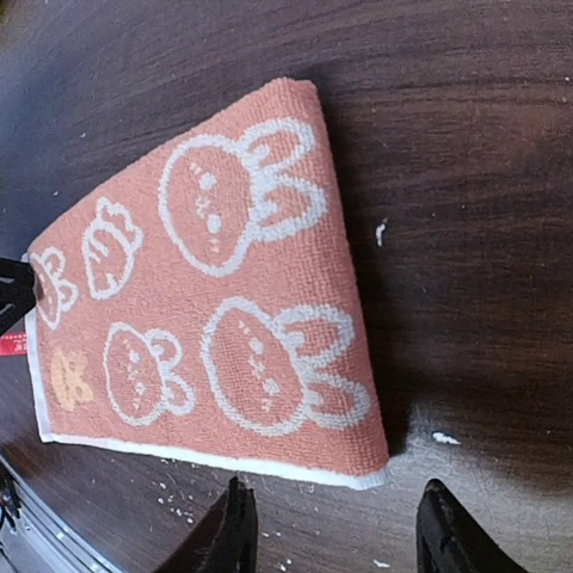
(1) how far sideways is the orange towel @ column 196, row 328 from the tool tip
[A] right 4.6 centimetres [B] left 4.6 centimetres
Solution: [B] left 4.6 centimetres
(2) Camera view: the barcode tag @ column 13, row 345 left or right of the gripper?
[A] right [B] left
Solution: [B] left
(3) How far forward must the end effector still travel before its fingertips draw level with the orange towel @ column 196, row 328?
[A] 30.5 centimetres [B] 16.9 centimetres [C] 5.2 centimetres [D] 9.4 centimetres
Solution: [C] 5.2 centimetres
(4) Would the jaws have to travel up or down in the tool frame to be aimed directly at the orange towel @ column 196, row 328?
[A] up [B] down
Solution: [A] up
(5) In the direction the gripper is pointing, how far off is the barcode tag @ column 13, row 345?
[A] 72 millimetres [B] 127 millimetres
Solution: [B] 127 millimetres
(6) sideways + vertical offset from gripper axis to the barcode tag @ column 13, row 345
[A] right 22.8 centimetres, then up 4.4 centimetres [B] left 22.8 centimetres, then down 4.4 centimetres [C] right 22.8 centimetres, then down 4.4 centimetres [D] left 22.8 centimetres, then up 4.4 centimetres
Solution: [B] left 22.8 centimetres, then down 4.4 centimetres
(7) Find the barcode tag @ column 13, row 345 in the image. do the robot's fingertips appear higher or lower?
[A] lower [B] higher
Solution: [A] lower
